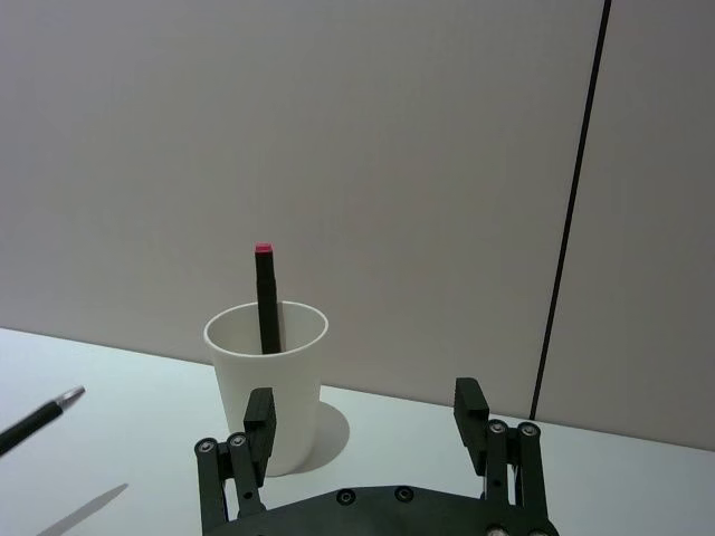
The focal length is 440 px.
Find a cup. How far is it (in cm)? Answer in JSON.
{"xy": [231, 334], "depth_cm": 34.4}
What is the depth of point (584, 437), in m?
0.376
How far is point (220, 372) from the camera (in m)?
0.299
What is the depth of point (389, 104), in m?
0.336
